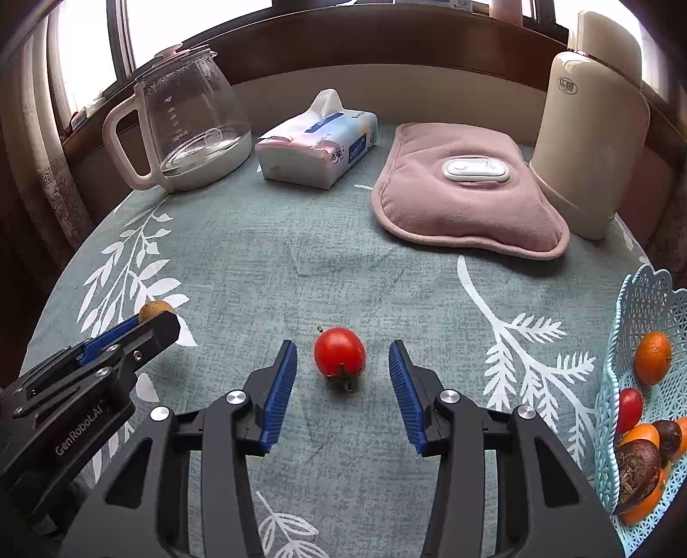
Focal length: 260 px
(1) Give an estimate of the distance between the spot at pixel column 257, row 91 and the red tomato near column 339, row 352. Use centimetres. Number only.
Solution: 47.3
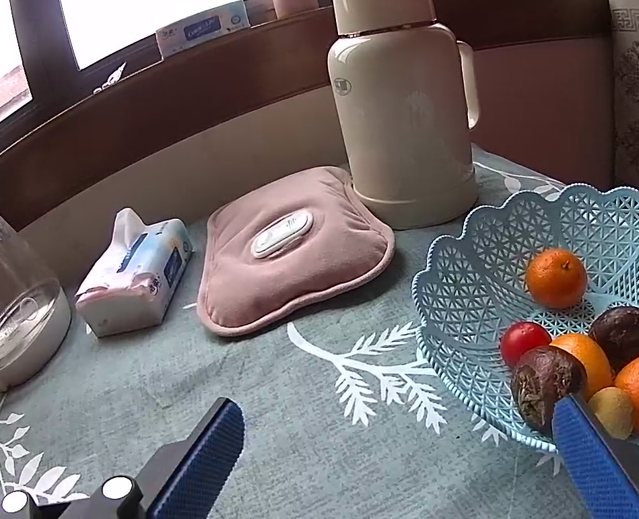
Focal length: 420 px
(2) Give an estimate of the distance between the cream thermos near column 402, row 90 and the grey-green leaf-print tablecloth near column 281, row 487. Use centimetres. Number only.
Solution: 30.4
